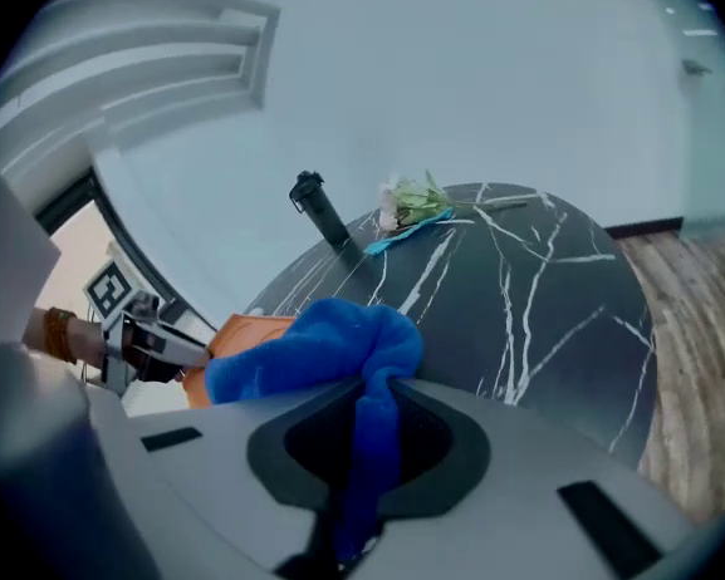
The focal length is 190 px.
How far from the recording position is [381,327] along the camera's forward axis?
0.383 feet

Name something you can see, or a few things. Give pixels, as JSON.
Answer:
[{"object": "cloth", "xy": [314, 345]}]

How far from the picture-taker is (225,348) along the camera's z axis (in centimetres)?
21.6

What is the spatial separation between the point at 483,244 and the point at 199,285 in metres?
0.952

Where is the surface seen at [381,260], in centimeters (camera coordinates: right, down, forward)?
(3.2, -5.1, 32.2)

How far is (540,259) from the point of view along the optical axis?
0.144 metres

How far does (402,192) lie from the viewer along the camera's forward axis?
1.100 ft

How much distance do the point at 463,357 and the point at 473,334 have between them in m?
0.022

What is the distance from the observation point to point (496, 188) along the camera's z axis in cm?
29.8

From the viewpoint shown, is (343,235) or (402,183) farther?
(343,235)

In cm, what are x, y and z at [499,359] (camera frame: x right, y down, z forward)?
(9.7, 5.1, 11.2)

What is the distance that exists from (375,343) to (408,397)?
0.129 ft

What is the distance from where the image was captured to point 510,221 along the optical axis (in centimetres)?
21.0

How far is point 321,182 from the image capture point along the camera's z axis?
472 mm

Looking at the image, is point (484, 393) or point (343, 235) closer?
point (484, 393)

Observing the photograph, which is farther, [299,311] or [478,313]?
[299,311]

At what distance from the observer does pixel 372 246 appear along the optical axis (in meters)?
0.349

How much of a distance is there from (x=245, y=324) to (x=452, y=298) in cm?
25.6
